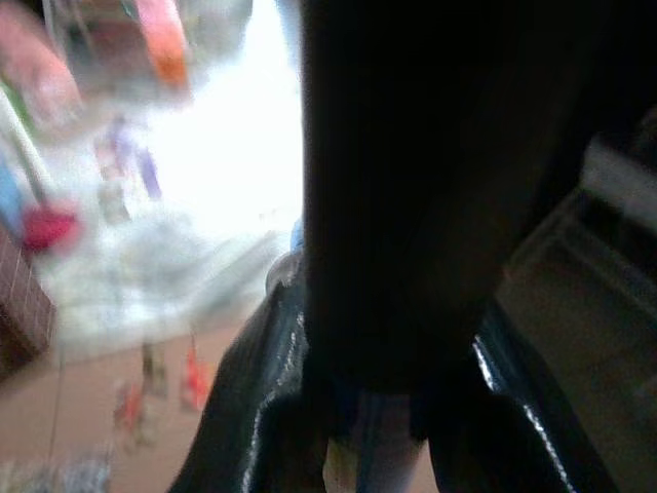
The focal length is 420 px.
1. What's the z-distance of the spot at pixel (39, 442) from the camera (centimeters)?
78.9
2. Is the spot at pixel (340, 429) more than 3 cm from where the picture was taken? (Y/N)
Y
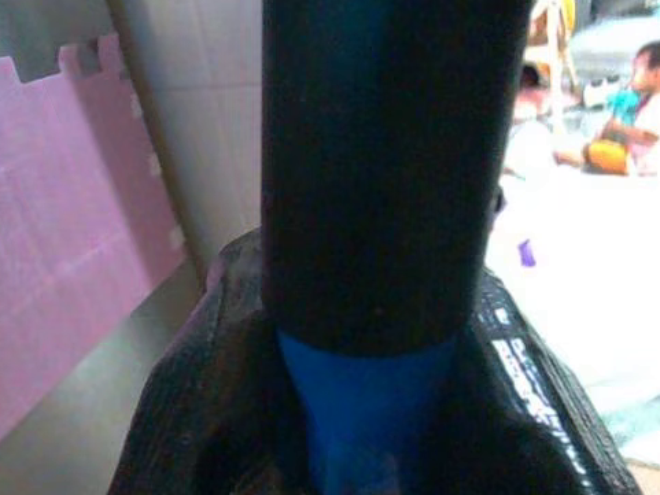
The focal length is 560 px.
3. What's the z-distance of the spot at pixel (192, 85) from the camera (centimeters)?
90.9
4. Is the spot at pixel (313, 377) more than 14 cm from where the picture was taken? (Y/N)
N
